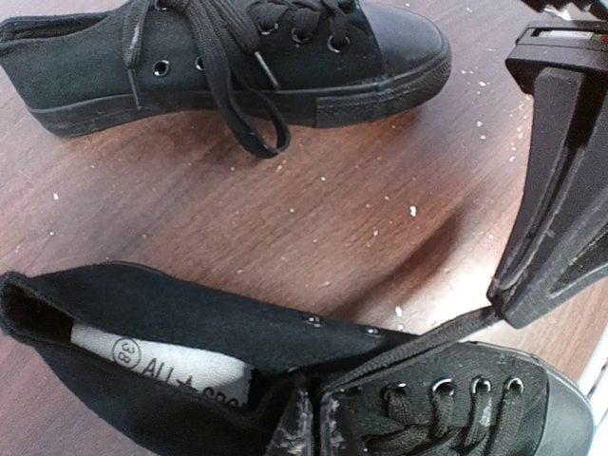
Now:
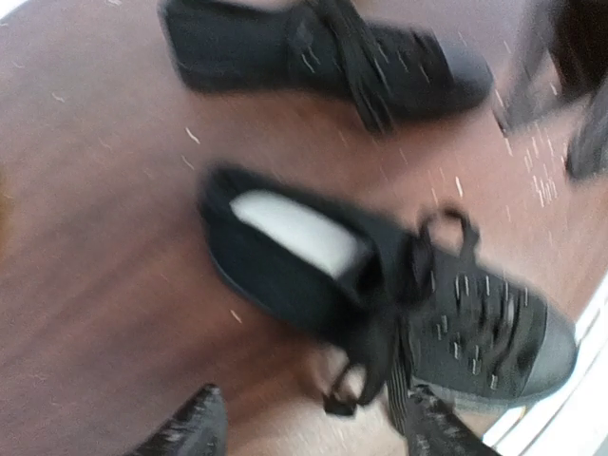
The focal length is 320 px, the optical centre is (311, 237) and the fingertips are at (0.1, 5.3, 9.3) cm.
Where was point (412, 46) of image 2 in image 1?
[307, 4]
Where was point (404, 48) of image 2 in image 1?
[293, 12]
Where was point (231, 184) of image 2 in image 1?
[21, 296]
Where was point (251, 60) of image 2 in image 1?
[89, 85]
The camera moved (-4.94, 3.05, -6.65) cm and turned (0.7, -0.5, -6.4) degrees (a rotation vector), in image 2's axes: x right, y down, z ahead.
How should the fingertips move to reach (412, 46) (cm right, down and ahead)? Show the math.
In image 1: (307, 4)
Lens distortion: too large to triangulate
Depth by eye ≈ 18.5 cm
Right of the camera ≈ 6.9 cm
Down from the camera ≈ -13.1 cm
From the fingertips = (right, down, depth) - fingertips = (6.9, -13.1, 18.5) - (0.1, 5.3, 9.3) = (6.8, -18.4, 9.2) cm
If I closed now, would that point be between the fingertips? no
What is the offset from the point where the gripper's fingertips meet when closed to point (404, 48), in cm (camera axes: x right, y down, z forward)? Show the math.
In image 1: (293, 12)
Lens distortion: too large to triangulate
Depth by eye ≈ 18.3 cm
Right of the camera ≈ 6.2 cm
Down from the camera ≈ -12.6 cm
From the fingertips = (right, down, depth) - fingertips = (6.2, -12.6, 18.3) - (0.1, 5.3, 9.3) = (6.1, -17.9, 9.0) cm
If I closed now, would that point be between the fingertips? no
